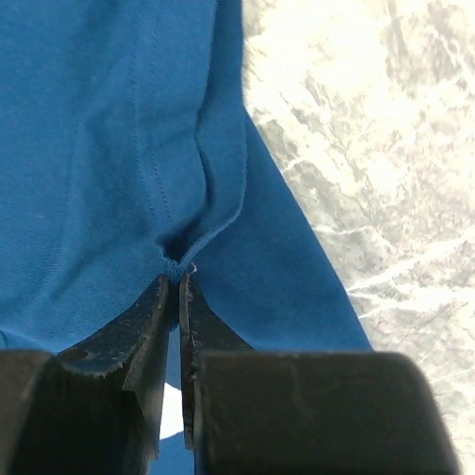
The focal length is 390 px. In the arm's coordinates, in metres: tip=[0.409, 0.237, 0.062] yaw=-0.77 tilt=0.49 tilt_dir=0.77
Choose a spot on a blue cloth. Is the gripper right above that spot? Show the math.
Blue cloth: pixel (65, 150)
Going straight down, the gripper lands at: (177, 249)
Gap right in the image ≈ -0.048 m
Gap up in the image ≈ 0.044 m
Image right, in the arm's axes = (cos(yaw), sin(yaw)) = (cos(-0.77), sin(-0.77)) = (0.718, -0.696)
Image up, in the arm's axes = (-sin(yaw), cos(yaw)) = (0.696, 0.718)
Move = gap right × image right + gap up × image up = -0.048 × (0.718, -0.696) + 0.044 × (0.696, 0.718) = (-0.004, 0.065) m
Goal = tip + move = (0.409, 0.237) + (-0.004, 0.065) = (0.405, 0.302) m
Distance to move = √((-0.004)² + 0.065²) = 0.065 m
Lined up (within 0.02 m)? 0.065 ≥ 0.02, so no
